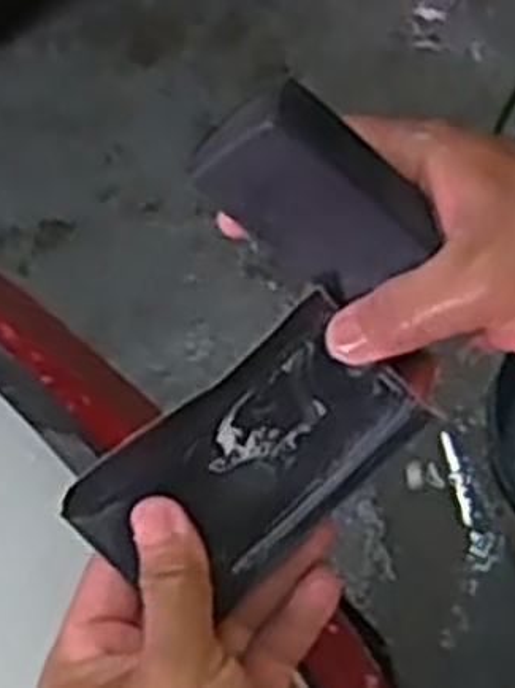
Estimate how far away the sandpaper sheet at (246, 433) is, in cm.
43.2
